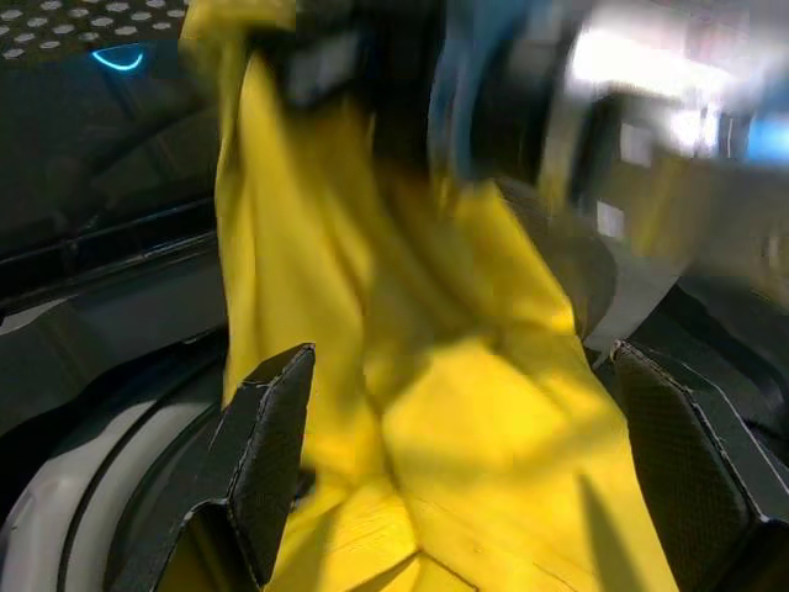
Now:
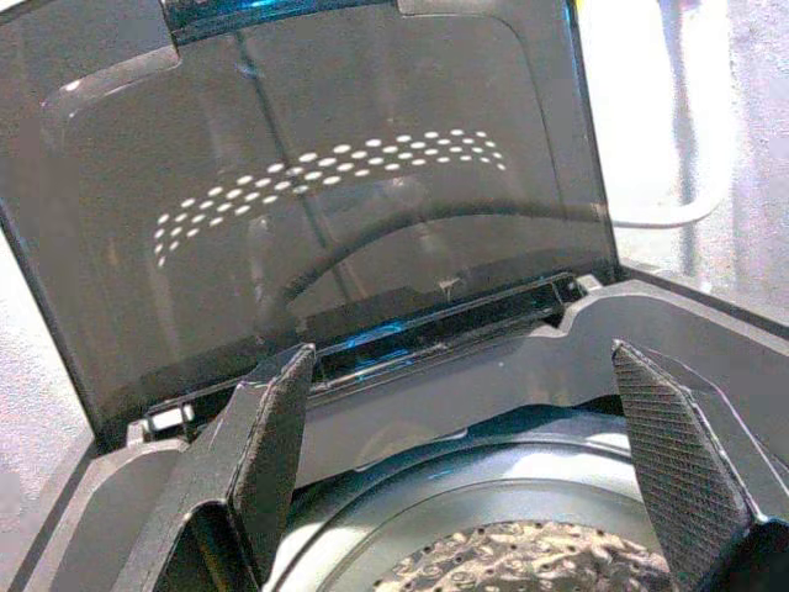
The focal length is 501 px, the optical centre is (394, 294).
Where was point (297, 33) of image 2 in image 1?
out of view
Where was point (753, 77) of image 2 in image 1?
out of view
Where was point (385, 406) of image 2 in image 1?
[207, 282]
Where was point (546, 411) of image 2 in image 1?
hidden
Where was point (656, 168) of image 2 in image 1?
hidden
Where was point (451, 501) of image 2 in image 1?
hidden
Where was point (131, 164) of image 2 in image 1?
out of view
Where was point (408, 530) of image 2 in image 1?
hidden
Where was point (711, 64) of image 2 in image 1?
out of view
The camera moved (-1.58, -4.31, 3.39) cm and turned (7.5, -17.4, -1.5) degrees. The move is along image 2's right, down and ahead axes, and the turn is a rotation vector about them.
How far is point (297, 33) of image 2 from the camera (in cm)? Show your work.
In image 1: out of view, so can't triangulate
Depth ≈ 33.7 cm
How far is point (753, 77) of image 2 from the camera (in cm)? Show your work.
In image 1: out of view, so can't triangulate
Depth ≈ 60.1 cm
